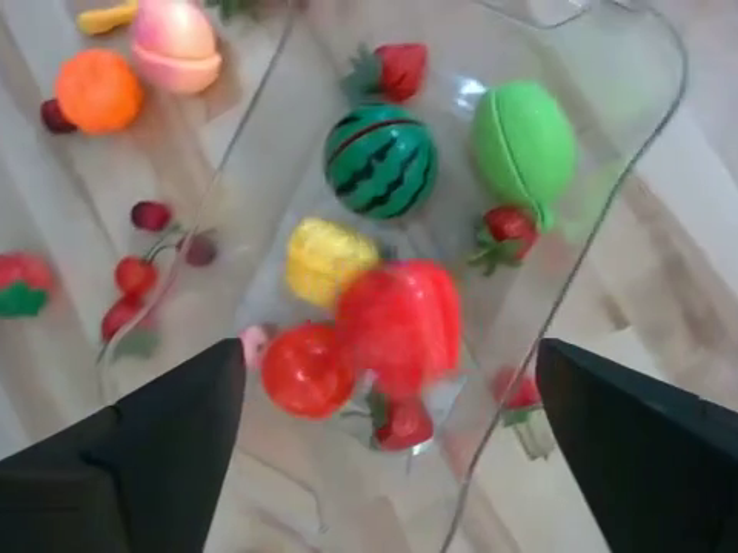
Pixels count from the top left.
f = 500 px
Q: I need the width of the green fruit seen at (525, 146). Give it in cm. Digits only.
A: 6.1
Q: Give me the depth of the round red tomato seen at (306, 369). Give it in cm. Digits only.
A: 27.3
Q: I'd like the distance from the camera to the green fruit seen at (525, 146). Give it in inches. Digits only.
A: 10.1
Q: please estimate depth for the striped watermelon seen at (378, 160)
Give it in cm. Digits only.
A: 25.6
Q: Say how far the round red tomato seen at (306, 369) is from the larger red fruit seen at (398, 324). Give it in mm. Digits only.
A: 59
